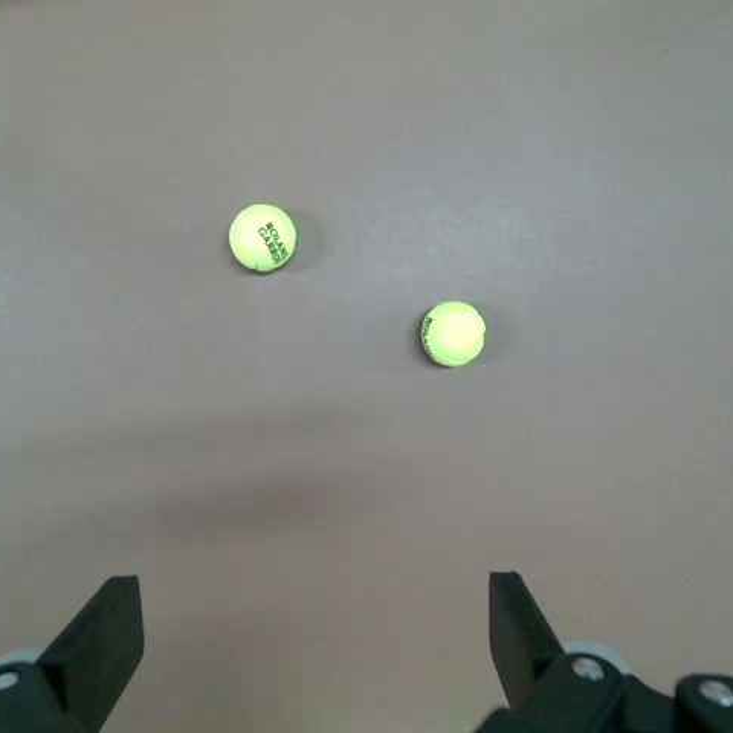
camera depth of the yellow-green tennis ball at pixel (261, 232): 59.3cm
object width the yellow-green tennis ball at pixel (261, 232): 6.7cm
